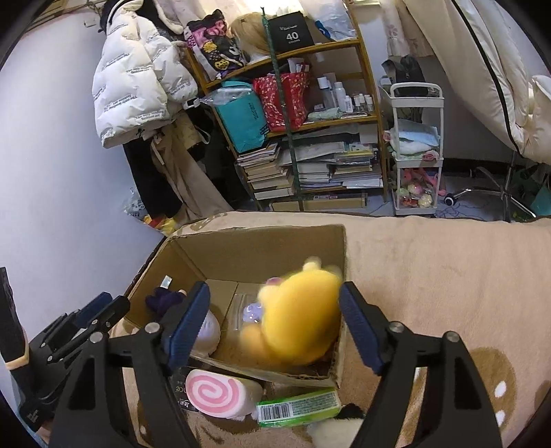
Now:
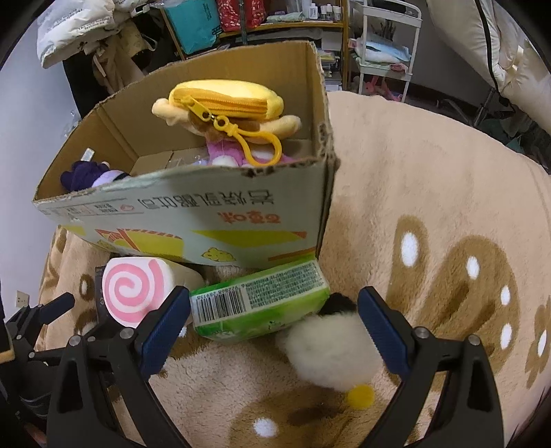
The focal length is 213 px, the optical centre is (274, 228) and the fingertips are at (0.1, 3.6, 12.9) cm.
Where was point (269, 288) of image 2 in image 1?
[305, 405]
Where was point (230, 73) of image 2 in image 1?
[284, 243]
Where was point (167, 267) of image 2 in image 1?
[241, 385]
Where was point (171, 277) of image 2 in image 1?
[244, 391]
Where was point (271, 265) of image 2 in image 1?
[308, 390]
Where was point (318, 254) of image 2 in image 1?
[338, 386]
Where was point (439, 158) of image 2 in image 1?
[453, 280]
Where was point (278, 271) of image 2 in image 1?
[312, 396]
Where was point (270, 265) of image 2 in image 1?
[307, 389]
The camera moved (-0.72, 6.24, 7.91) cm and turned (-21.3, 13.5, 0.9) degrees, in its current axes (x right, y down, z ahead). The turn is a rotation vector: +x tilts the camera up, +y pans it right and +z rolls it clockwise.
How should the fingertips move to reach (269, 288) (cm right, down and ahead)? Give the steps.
Same point in image 1: (305, 405)
Lens distortion: too large to triangulate
Depth: about 10.8 cm
Right of the camera = (x - centre x) * depth / focal length = (269 - 274) * 10.8 / 213 = -0.3 cm
Down from the camera = (y - centre y) * depth / focal length = (288 - 228) * 10.8 / 213 = 3.0 cm
Offset = (right, down, depth) - fingertips = (-0.3, 3.0, 10.8) - (0.1, 3.6, 12.9) = (-0.4, -0.6, -2.1) cm
Between the fingers? maybe
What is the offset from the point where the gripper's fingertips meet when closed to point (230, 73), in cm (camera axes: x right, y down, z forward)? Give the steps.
Same point in image 1: (284, 243)
Lens distortion: too large to triangulate
Depth: about 14.3 cm
Right of the camera: about -3.8 cm
Down from the camera: about -13.2 cm
Offset = (right, down, depth) - fingertips = (-3.8, -13.2, 14.3) - (0.1, 3.6, 12.9) = (-3.9, -16.8, 1.4) cm
Between the fingers? no
